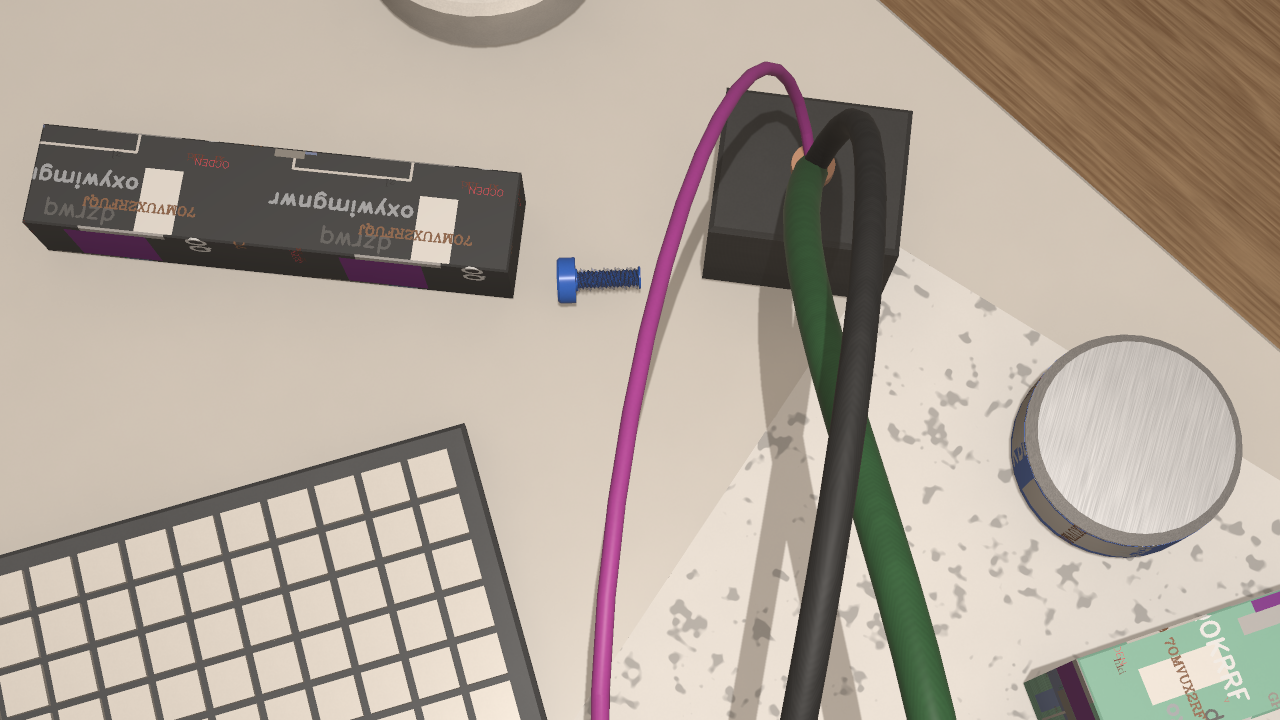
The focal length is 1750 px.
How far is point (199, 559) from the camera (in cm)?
68.2
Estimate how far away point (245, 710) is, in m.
0.666
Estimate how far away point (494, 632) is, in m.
0.678
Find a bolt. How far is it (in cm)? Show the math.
Position in the image: (590, 279)
Opposite edges: (557, 280), (640, 277)
Size in pixels = √((640 − 557)² + (280 − 277)²) = 83 px
Real size ≈ 3.4 cm
Depth = focal length × real size ÷ size in pixels = 1750 × 3.4 ÷ 83 = 71.7 cm
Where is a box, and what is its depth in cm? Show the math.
Position in the image: (277, 210)
Opposite edges: (30, 185), (521, 236)
Size in pixels = √((521 − 30)² + (236 − 185)²) = 494 px
Real size ≈ 19.9 cm
Depth = focal length × real size ÷ size in pixels = 1750 × 19.9 ÷ 494 = 70.5 cm
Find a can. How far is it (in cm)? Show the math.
Position in the image: (1126, 446)
Opposite edges: (1047, 527), (1205, 368)
Size in pixels = √((1205 − 1047)² + (527 − 368)²) = 224 px
Real size ≈ 8.8 cm
Depth = focal length × real size ÷ size in pixels = 1750 × 8.8 ÷ 224 = 68.8 cm
